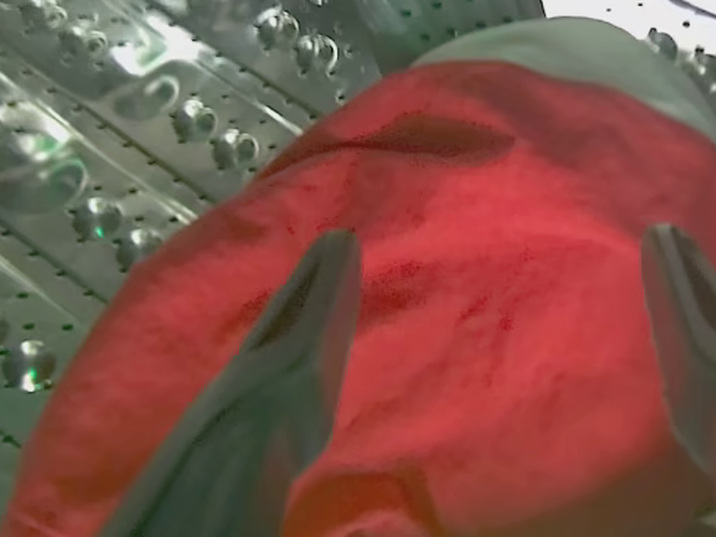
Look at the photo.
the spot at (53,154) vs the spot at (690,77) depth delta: 3.6 inches
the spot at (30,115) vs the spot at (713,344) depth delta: 12.4 inches
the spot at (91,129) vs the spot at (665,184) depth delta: 6.4 inches
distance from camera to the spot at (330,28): 15.4 inches
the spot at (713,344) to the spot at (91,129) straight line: 14.5 inches
